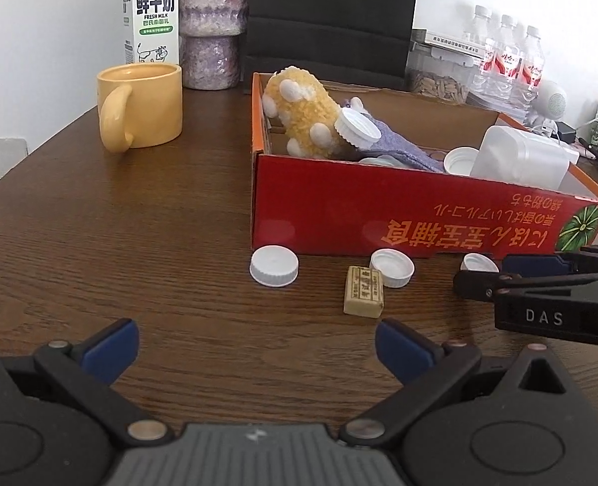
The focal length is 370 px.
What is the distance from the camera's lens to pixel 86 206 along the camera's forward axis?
26.6cm

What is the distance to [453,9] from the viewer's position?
0.559 m

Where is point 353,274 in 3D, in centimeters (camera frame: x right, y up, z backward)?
(3.3, -1.9, -22.4)

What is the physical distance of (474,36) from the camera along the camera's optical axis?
0.557 meters

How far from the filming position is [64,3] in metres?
0.527

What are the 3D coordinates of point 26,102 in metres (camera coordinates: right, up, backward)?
(-0.631, 0.328, -0.653)

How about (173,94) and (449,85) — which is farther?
(449,85)

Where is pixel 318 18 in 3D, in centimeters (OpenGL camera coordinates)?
(3.8, 34.0, -49.4)

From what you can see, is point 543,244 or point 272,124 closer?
point 543,244

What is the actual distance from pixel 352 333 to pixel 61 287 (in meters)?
0.177

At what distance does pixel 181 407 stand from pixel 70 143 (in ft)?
1.130

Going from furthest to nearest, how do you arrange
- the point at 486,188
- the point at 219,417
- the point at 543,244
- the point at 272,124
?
the point at 272,124
the point at 543,244
the point at 486,188
the point at 219,417

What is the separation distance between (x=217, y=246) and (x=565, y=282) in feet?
0.703

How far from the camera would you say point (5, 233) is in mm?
223

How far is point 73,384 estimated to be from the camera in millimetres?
67

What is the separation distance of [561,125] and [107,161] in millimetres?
871

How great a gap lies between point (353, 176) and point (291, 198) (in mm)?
39

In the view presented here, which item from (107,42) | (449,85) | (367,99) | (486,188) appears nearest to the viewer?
(486,188)

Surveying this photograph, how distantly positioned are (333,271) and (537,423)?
0.624 feet

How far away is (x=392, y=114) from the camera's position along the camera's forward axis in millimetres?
422

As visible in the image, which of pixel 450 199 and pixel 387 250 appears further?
pixel 387 250

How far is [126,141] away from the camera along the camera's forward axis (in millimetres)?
321

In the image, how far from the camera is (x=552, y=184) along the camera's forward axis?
10.62 inches
